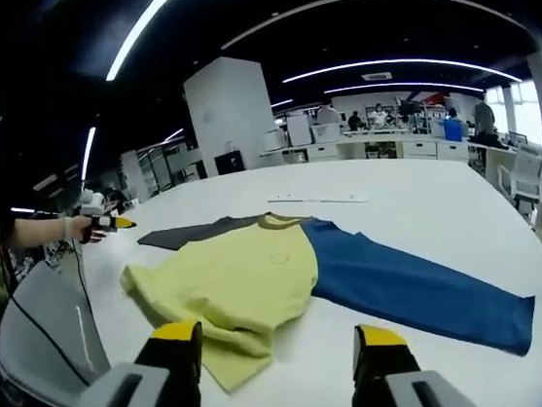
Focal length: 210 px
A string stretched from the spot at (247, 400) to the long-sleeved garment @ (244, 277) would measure 18.4 cm.
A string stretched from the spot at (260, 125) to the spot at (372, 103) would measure 415.1 cm.
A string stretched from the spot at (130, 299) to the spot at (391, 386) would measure 41.6 cm.
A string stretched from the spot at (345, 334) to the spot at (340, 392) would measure 6.5 cm.
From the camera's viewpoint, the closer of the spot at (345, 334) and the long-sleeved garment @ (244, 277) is the spot at (345, 334).
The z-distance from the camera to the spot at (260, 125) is 322.0 cm.
